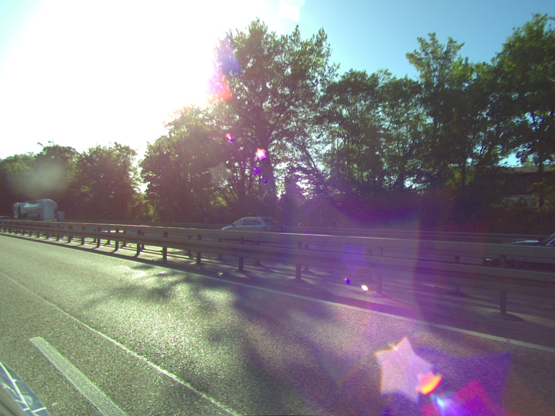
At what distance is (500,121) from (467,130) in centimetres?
395

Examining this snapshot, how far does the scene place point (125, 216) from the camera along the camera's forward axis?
5109 cm

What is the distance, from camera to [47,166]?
2568 inches

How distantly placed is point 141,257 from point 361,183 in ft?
65.3

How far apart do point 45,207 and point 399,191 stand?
158ft

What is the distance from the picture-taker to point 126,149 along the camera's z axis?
5333cm

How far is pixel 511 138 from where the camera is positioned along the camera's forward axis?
645 inches

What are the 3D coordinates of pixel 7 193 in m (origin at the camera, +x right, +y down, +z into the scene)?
(-61.21, -3.26, 80.08)

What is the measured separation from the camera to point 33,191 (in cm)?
6951

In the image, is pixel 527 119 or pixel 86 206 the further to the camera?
pixel 86 206

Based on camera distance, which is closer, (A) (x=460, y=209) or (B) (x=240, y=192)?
(A) (x=460, y=209)

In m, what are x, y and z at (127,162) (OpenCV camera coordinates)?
(-24.72, -7.32, 57.82)

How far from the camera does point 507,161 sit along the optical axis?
20.4 meters

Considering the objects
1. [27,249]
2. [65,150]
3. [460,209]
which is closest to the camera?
[27,249]

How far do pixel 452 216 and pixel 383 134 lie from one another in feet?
27.7

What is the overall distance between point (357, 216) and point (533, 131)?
11.6 meters

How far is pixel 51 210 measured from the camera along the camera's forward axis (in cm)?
4932

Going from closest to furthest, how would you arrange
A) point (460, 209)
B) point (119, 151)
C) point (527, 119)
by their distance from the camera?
1. point (527, 119)
2. point (460, 209)
3. point (119, 151)

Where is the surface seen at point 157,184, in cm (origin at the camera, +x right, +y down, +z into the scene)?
(-1481, -281, 4319)

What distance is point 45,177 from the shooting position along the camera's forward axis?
6554 cm

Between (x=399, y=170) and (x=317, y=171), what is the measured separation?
663cm

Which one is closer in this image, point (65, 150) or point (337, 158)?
point (337, 158)

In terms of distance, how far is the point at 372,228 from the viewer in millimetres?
23912
